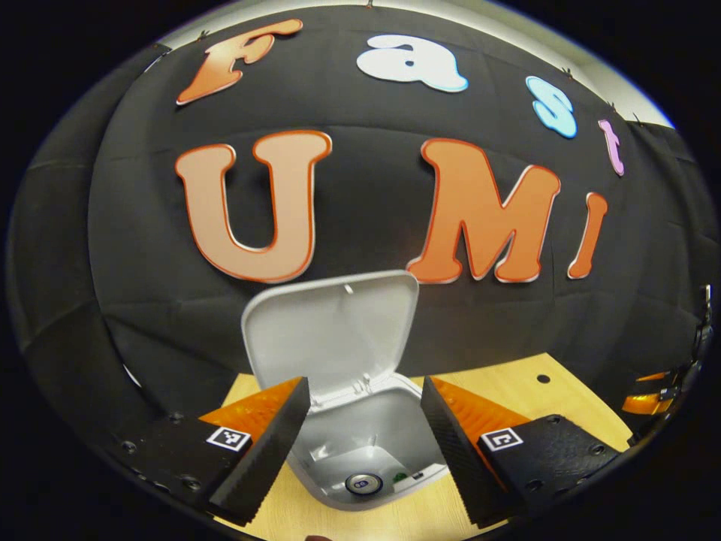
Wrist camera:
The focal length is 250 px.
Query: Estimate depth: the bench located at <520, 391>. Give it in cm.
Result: roughly 57.8 centimetres
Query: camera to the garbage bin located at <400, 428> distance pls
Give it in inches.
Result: roughly 14.3 inches
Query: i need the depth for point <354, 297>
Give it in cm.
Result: roughly 24.5 centimetres
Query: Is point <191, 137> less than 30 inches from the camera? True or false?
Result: true
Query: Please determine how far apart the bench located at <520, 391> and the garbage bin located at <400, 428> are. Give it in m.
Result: roughly 0.521 metres
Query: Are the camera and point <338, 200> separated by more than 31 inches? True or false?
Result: false
